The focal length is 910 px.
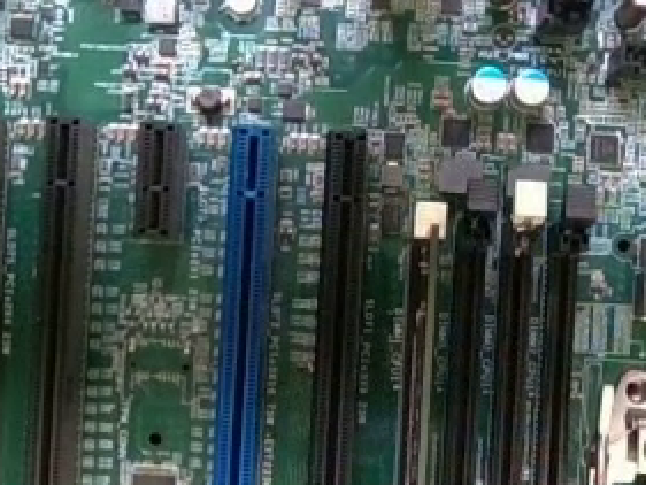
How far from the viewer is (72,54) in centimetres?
21.1

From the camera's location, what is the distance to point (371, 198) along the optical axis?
8.06 inches

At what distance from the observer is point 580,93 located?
20.5 centimetres

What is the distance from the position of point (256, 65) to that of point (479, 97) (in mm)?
51

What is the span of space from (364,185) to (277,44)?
0.039 m

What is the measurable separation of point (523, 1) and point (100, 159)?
0.102 metres

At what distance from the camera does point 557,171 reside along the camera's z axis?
8.03 inches

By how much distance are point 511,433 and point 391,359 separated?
3.1 cm

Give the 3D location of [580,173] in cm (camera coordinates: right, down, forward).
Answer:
(5.8, -1.5, 20.4)

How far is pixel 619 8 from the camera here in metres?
0.202

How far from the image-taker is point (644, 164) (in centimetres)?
20.3

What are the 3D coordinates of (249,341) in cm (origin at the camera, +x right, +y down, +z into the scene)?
(-1.5, 2.1, 19.4)

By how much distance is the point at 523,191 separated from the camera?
0.185 m

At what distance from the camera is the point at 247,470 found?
193 mm

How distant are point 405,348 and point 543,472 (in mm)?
41

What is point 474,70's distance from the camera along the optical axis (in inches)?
8.13

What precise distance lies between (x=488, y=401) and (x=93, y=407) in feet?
0.292

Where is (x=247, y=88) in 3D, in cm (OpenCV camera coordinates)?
(-1.7, -3.4, 20.9)
